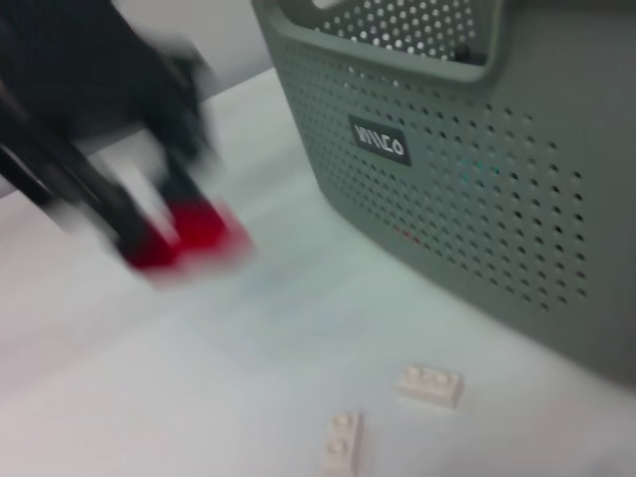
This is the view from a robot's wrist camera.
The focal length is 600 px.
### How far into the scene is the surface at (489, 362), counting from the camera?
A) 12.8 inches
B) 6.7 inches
A

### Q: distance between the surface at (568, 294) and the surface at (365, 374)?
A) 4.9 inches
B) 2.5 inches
A

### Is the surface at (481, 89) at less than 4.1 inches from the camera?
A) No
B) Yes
A

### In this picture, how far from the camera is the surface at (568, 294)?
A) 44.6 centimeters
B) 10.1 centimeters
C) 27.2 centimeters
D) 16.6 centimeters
C

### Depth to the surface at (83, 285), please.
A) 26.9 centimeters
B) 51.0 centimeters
B

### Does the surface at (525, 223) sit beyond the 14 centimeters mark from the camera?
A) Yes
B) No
A

